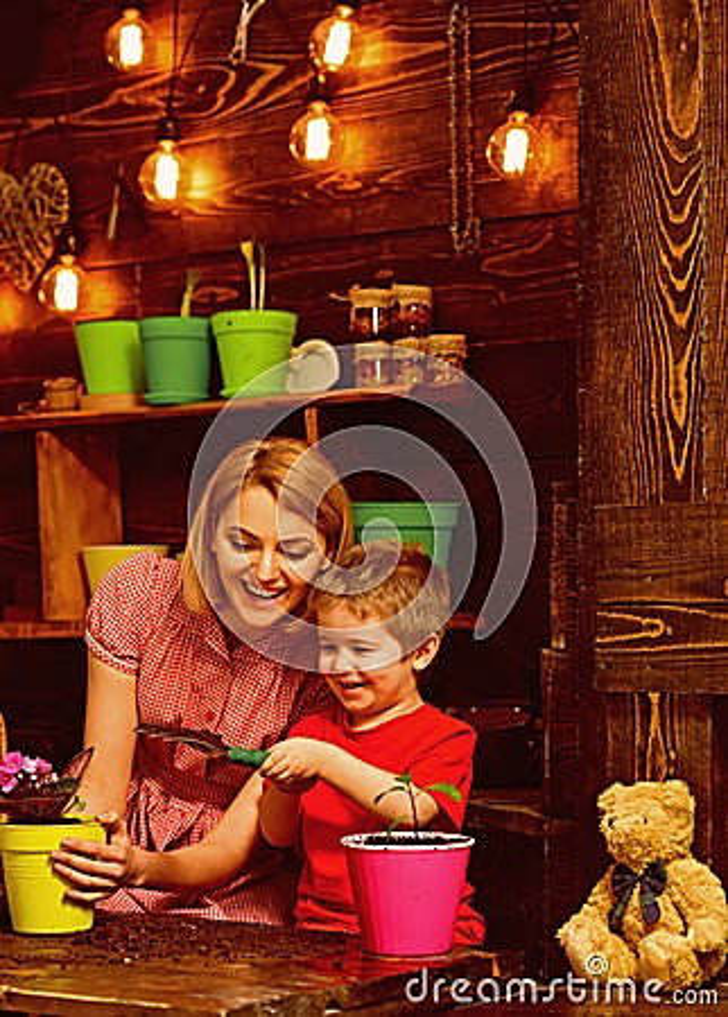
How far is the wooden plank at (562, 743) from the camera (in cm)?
329.1
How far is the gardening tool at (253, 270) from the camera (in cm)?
447.3
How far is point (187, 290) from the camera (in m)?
4.477
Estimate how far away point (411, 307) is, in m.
4.145
